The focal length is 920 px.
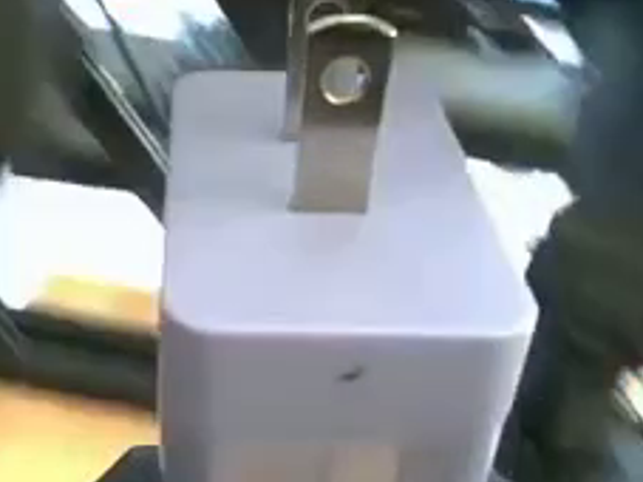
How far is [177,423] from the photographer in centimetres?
7.1

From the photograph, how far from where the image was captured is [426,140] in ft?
0.297

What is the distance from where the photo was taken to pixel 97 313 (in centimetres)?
61.2

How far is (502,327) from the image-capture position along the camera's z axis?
0.070 metres

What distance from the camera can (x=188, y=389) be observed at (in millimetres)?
68

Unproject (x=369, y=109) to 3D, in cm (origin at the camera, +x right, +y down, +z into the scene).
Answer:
(0.4, -1.0, 7.4)

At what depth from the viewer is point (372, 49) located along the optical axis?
2.89 inches

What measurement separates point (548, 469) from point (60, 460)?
0.273 m

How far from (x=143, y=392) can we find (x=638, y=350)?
0.273 m

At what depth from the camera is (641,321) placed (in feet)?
1.618

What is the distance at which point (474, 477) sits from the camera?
0.076m

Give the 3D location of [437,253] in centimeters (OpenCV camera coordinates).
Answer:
(0.9, 0.1, 7.5)

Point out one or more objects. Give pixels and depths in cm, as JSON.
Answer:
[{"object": "lavender plug block", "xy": [338, 378], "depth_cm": 6.8}]
